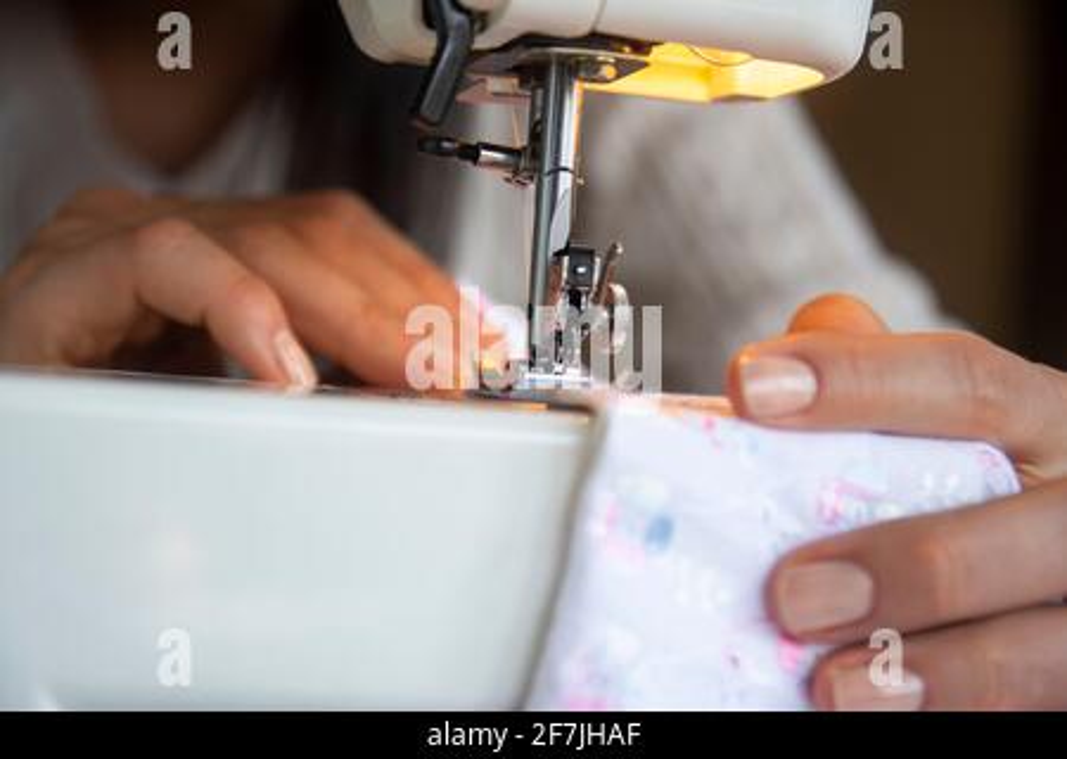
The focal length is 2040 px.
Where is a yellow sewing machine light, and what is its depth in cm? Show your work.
Position in the image: (712, 77)
Endpoints: (591, 84), (823, 77)
Size in pixels = √((823 - 591)² + (84 - 77)²) = 232 px
Physical size ≈ 3.9 cm
Depth = focal length · physical size / size in pixels = 2040 · 3.9 / 232 = 34.3 cm
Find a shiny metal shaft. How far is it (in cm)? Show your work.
Position in the image: (551, 195)
Endpoints: (539, 371), (563, 58)
Size in pixels = √((563 - 539)² + (371 - 58)²) = 314 px
Physical size ≈ 4.9 cm
Depth = focal length · physical size / size in pixels = 2040 · 4.9 / 314 = 31.8 cm
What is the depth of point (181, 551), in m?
0.26
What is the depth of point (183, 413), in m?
0.26
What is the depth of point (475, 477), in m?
0.26
